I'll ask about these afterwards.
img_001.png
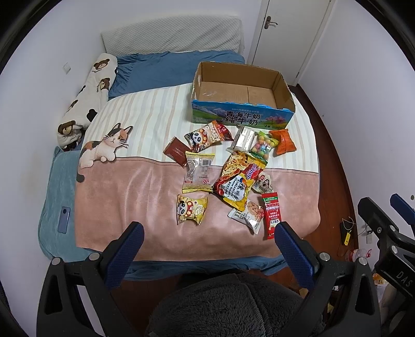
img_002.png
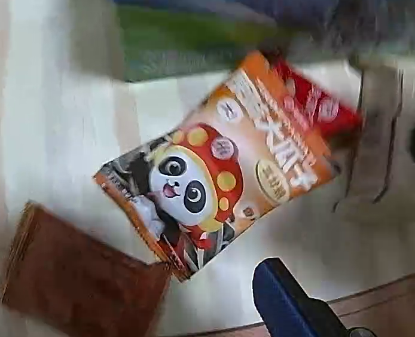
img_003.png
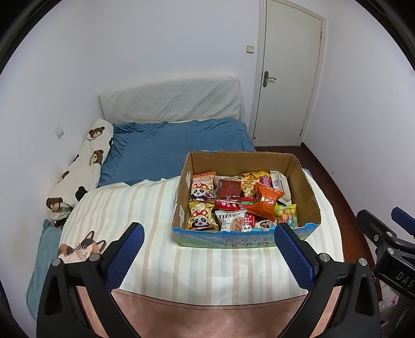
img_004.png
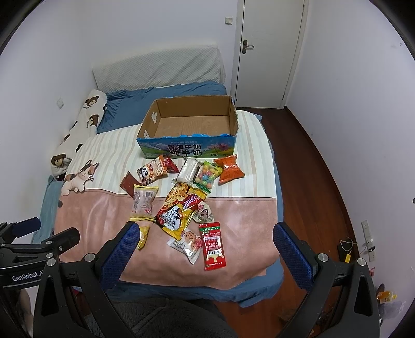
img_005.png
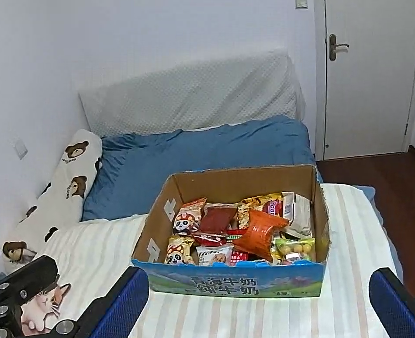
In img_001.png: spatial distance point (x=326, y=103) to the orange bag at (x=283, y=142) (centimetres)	184
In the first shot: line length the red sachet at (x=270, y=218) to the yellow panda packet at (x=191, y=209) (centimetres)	17
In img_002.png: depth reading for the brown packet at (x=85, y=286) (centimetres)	18
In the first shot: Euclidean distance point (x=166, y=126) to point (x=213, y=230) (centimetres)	30
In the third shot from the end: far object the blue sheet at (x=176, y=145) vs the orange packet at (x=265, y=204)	blue sheet
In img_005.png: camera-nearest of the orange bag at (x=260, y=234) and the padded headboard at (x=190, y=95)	orange bag
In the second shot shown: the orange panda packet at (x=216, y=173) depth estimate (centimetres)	20
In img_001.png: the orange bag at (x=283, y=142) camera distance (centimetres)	40
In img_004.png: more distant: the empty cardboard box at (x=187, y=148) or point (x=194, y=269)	empty cardboard box at (x=187, y=148)
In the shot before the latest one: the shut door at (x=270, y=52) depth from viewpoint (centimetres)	131
